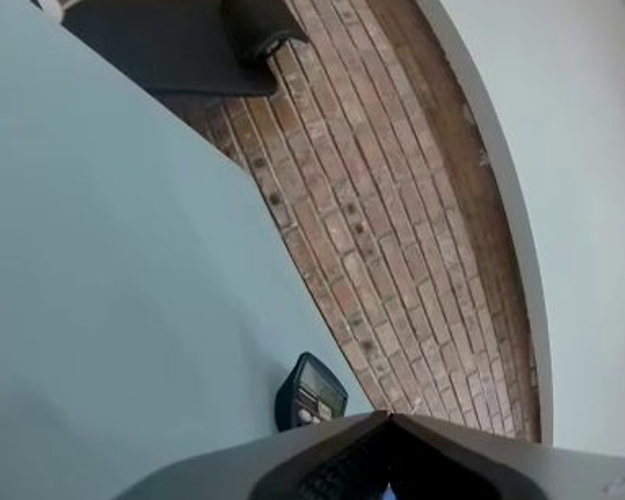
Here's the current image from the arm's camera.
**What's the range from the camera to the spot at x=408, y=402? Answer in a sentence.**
The spot at x=408, y=402 lies at roughly 71.6 centimeters from the camera.

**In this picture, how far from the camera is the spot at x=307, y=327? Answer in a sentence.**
Measured from the camera, the spot at x=307, y=327 is 52.8 centimeters away.

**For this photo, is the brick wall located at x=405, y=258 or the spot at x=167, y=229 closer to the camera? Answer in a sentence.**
Of the brick wall located at x=405, y=258 and the spot at x=167, y=229, the one in front from the camera's view is the spot at x=167, y=229.

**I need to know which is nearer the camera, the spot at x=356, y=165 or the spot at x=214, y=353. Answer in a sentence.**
The nearer to the camera, of the spot at x=356, y=165 and the spot at x=214, y=353, is the spot at x=214, y=353.

